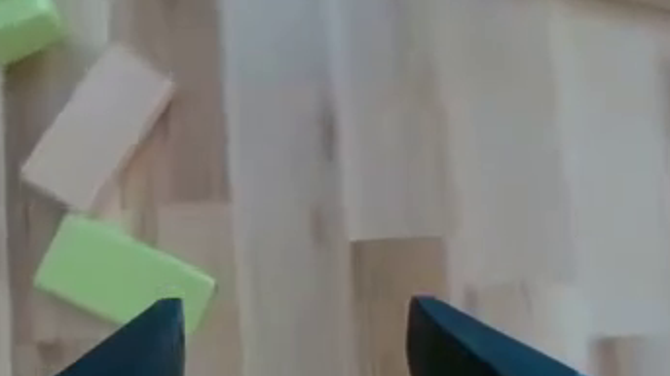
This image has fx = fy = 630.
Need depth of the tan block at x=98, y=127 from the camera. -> Roughly 0.234 metres from the viewpoint.
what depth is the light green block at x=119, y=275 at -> It's 0.230 metres away.
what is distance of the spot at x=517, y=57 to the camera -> 0.270 metres or so.
